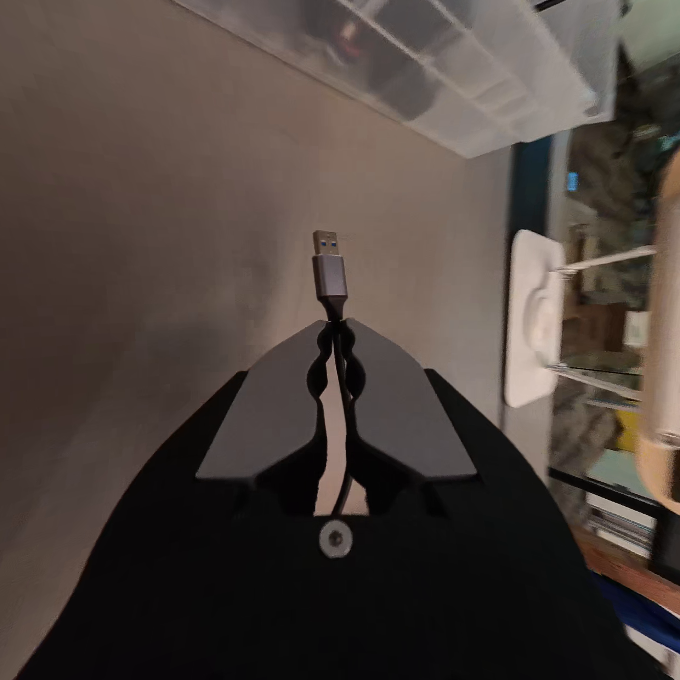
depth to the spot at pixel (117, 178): 12.6 centimeters
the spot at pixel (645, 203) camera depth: 413.5 centimeters
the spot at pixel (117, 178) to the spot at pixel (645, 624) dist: 340.3 centimeters
